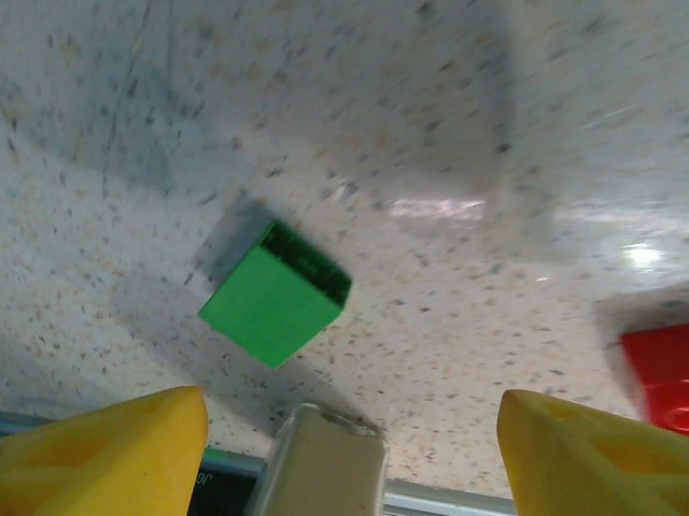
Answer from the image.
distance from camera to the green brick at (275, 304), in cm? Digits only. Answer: 12.5
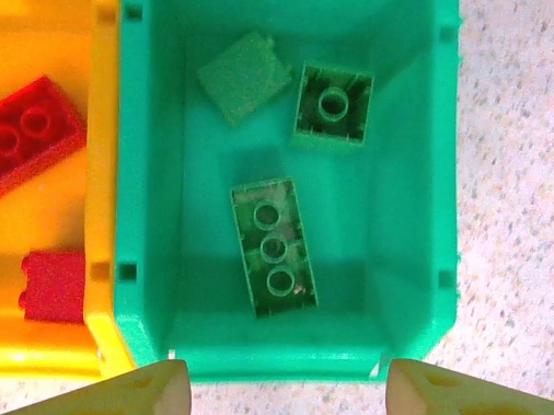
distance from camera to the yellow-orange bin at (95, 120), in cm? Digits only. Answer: 14.9
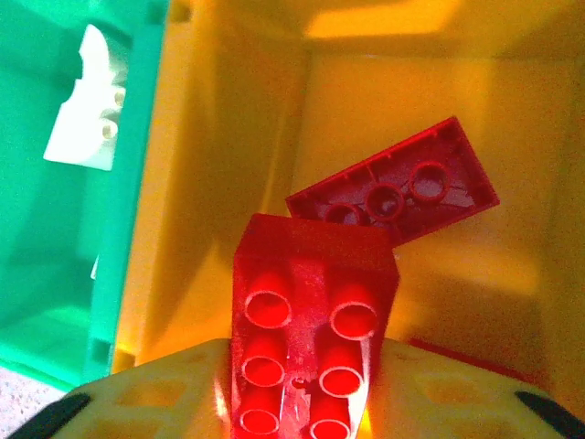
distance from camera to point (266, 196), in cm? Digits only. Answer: 13.3
